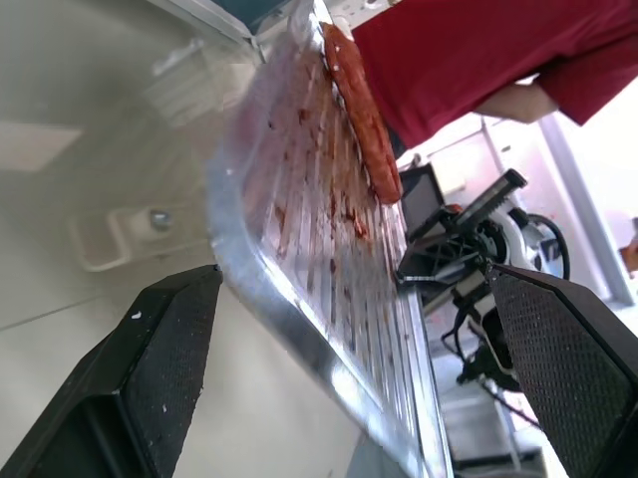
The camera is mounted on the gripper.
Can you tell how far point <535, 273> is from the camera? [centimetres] Roughly 8.9 centimetres from the viewpoint.
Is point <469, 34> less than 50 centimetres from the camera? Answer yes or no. No.
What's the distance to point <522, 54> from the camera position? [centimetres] Maybe 76.8 centimetres.
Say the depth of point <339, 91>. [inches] Its depth is about 8.5 inches.
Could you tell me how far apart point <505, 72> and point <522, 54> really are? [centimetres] Straight line: 4.2 centimetres.
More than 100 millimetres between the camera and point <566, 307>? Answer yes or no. No.
